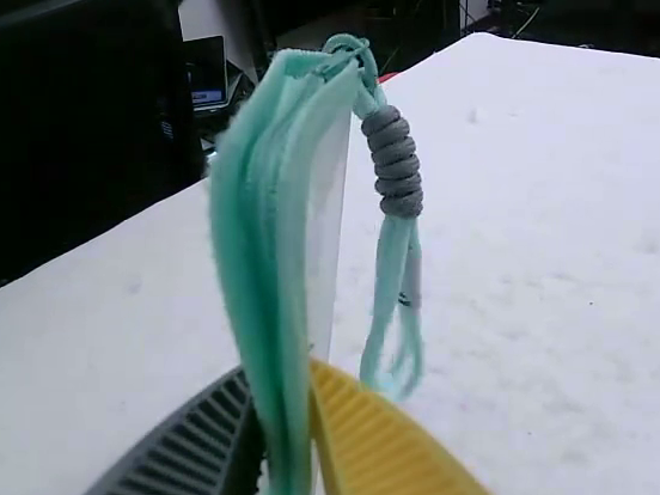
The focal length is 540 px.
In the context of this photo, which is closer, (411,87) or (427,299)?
(427,299)

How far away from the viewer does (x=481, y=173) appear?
0.46 meters

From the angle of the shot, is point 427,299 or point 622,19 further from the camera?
point 622,19

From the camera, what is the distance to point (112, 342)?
37.1 centimetres

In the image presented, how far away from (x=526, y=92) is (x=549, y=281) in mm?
277

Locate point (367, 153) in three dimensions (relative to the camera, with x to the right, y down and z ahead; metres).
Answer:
(0.036, -0.089, 0.514)

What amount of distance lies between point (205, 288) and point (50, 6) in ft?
1.30

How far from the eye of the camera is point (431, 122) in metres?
0.54

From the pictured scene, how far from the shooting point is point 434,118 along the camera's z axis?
0.55 m

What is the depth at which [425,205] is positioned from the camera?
437 mm

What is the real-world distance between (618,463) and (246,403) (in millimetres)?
222

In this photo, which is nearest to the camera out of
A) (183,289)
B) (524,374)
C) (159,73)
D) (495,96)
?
(524,374)

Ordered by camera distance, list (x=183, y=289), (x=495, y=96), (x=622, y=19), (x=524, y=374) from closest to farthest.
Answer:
(x=524, y=374) → (x=183, y=289) → (x=495, y=96) → (x=622, y=19)

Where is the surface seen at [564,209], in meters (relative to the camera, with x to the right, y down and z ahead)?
(0.173, -0.028, 0.405)

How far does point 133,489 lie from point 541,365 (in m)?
0.27

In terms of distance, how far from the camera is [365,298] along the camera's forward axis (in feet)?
1.20

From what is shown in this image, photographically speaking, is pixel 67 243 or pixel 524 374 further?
pixel 67 243

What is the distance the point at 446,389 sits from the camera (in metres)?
0.30

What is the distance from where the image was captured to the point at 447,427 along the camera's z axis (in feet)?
0.93

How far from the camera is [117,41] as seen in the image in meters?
0.65

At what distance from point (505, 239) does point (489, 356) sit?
0.354ft

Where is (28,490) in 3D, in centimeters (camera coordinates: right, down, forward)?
(-16.6, 13.3, 29.1)

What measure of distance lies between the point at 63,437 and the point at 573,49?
2.069 feet
